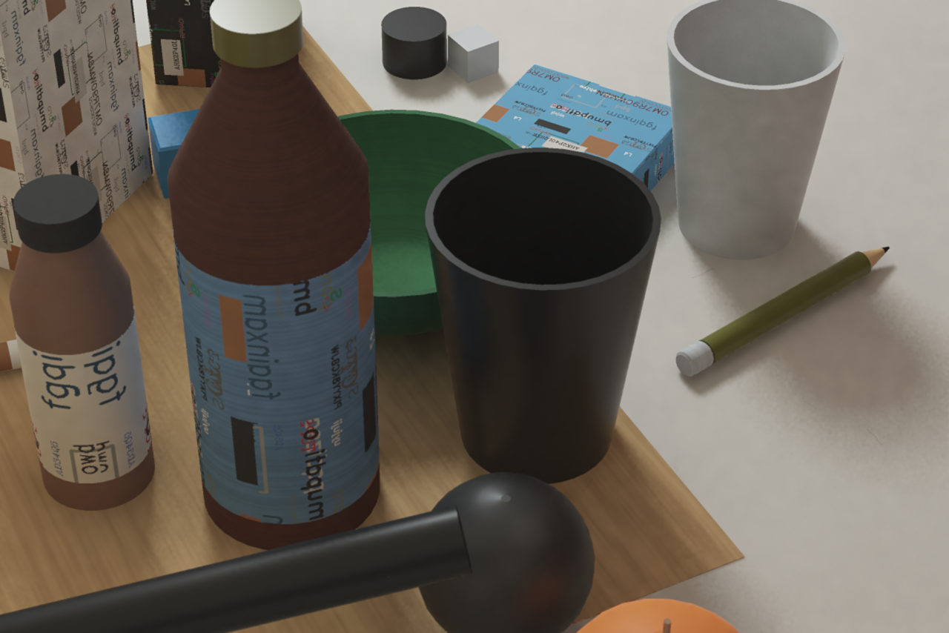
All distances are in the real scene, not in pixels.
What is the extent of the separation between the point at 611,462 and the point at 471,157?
17.6 centimetres

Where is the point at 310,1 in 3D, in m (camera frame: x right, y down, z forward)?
(-0.087, -0.168, 1.098)

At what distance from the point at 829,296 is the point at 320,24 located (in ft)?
1.078

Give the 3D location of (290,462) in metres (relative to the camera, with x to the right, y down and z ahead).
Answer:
(-0.068, 0.054, 0.758)

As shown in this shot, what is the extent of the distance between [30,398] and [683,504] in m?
0.256

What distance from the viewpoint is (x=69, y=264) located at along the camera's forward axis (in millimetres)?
737

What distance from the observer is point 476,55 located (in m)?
1.031

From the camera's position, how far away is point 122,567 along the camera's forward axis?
0.782m

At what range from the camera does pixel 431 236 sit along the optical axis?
2.494 ft

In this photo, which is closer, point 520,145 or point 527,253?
point 527,253

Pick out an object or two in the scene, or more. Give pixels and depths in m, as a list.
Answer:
- marker (776,311): 0.884 m
- ball (514,559): 0.709 m

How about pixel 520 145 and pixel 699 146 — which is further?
pixel 520 145

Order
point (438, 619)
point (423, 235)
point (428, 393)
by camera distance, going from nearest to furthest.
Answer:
point (438, 619) → point (428, 393) → point (423, 235)

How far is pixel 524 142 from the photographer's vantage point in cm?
95.6

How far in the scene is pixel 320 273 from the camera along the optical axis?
2.325ft

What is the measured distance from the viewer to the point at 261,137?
2.241 feet

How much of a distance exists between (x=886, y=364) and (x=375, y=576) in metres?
0.328

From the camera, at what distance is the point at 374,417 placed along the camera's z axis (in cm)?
78.2
